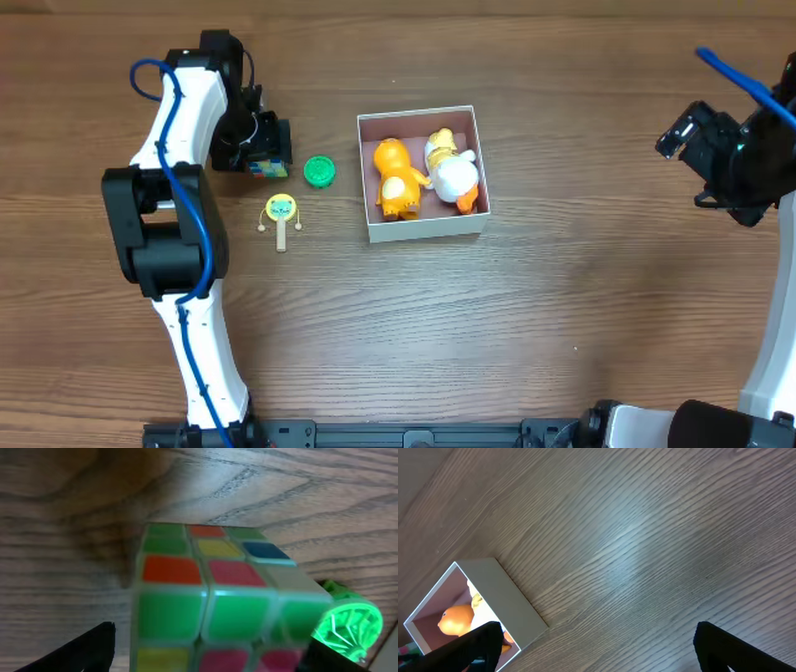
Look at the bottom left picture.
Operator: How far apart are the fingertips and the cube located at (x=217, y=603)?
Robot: 1.9 in
